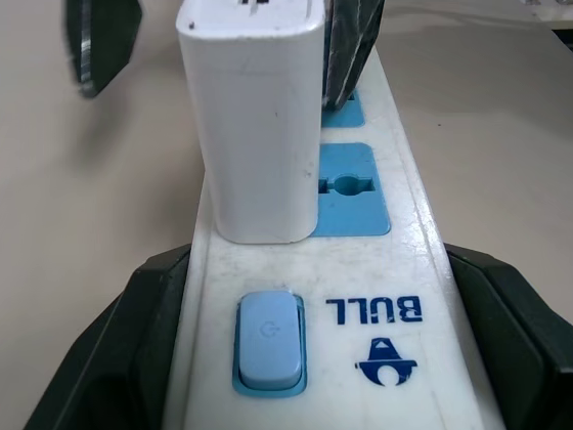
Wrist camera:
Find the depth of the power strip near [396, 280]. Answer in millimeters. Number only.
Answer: 82
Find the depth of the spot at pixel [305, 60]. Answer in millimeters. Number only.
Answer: 63
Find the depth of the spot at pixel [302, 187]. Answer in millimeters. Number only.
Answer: 78
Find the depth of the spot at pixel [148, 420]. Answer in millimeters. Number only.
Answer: 62
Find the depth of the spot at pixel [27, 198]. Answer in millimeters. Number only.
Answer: 143
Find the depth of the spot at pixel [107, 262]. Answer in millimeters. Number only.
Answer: 126
